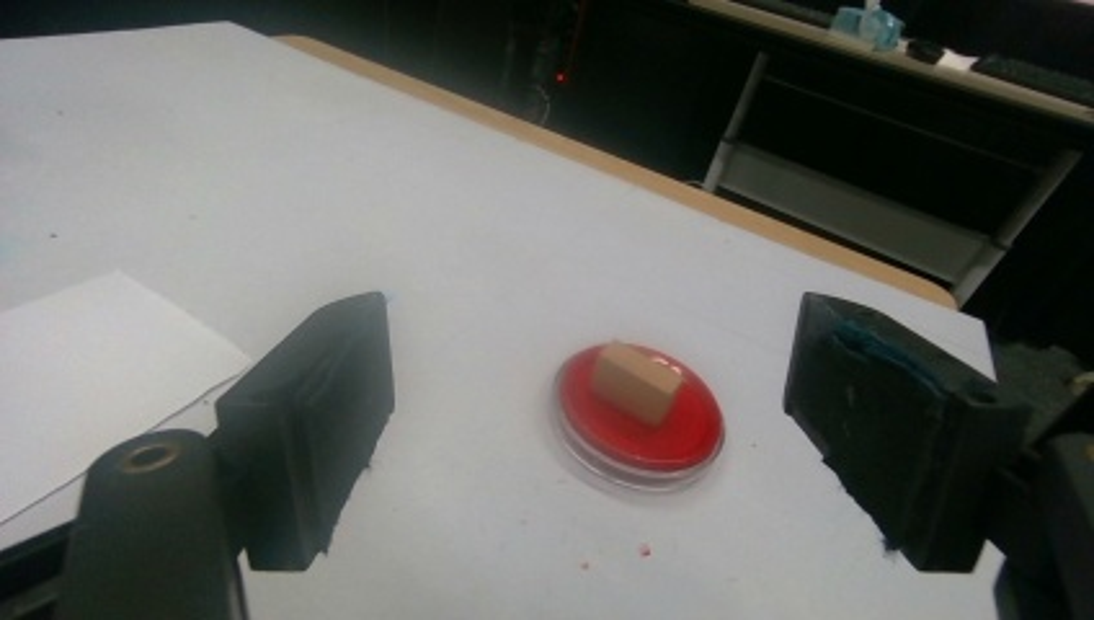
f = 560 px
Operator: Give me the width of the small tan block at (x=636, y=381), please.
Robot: 35 mm
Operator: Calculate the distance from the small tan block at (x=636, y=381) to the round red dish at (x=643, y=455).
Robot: 31 mm
